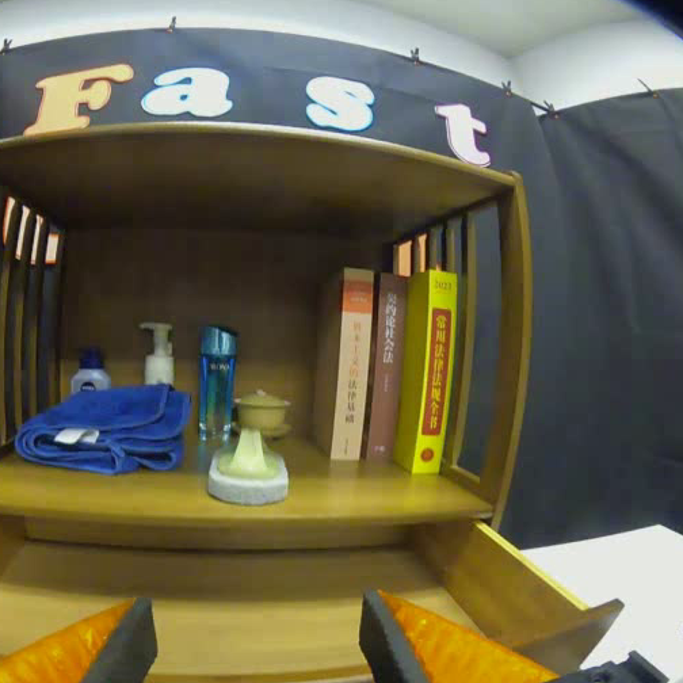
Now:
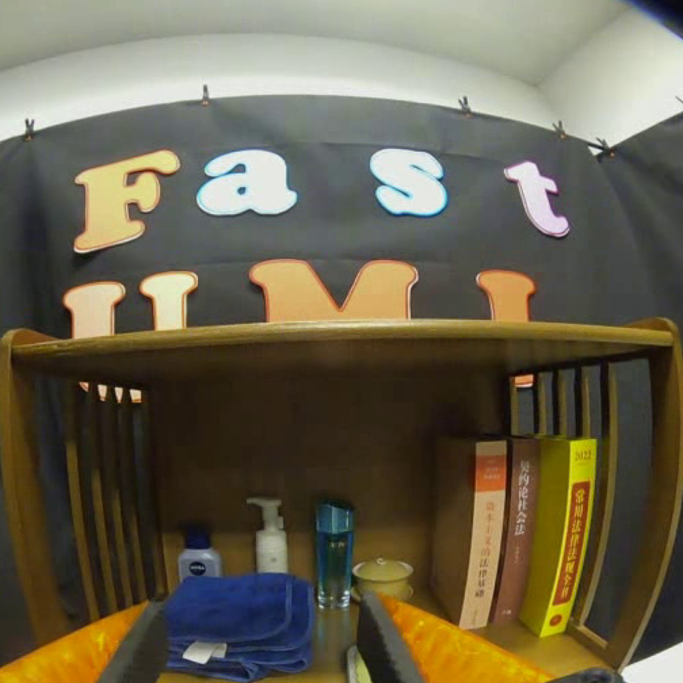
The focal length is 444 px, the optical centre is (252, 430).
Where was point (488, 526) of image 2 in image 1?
[355, 346]
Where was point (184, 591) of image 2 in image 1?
[72, 398]
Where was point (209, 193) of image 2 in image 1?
[154, 97]
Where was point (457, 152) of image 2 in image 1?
[394, 88]
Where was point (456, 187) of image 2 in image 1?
[383, 113]
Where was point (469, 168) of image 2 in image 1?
[401, 101]
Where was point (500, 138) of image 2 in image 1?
[441, 84]
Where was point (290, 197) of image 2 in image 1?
[226, 105]
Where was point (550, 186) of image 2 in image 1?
[479, 127]
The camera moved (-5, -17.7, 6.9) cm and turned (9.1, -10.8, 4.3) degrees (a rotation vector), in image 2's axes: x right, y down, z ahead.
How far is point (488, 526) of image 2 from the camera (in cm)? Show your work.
In image 1: (355, 346)
Lens distortion: too large to triangulate
Depth by eye ≈ 46.0 cm
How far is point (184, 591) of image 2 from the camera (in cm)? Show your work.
In image 1: (72, 398)
Lens distortion: too large to triangulate
Depth by eye ≈ 52.8 cm
